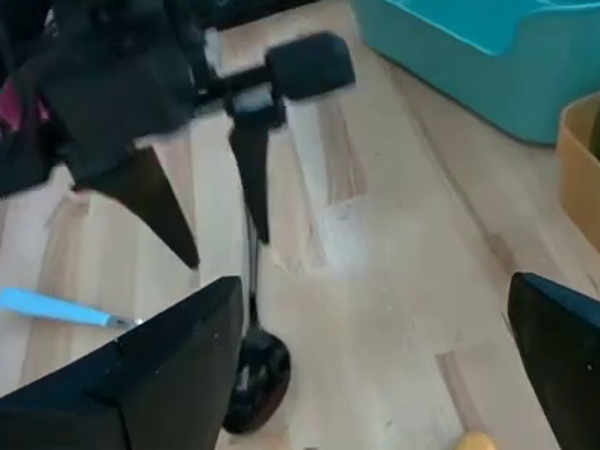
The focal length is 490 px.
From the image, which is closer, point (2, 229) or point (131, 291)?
point (131, 291)

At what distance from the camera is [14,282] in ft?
1.270

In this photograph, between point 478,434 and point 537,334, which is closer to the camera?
point 537,334

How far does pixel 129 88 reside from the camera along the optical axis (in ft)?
0.622

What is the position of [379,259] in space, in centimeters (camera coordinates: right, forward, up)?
(5.2, 31.6, -2.2)

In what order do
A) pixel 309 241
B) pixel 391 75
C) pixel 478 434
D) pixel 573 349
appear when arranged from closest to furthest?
pixel 573 349 < pixel 478 434 < pixel 309 241 < pixel 391 75

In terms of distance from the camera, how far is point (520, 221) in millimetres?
304

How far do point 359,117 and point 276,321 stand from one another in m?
0.185

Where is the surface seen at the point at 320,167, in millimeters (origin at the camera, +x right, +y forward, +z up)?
(16, 378, 44)

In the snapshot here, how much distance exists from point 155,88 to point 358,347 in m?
0.178

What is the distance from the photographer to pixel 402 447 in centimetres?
24.6

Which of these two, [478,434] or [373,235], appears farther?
[373,235]

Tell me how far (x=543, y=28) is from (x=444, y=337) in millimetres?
183

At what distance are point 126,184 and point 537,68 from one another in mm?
243

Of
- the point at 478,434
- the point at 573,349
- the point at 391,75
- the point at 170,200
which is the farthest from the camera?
the point at 391,75

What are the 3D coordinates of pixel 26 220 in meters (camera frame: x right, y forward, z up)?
(-0.226, 0.428, 0.004)

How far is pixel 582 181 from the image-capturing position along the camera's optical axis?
26.1 centimetres

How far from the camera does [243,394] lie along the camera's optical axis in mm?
261

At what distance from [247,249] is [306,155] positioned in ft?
0.303

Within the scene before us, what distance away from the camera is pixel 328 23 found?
497 millimetres

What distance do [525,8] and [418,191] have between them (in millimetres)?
230

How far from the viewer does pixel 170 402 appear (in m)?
0.072

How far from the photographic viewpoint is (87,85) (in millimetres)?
191
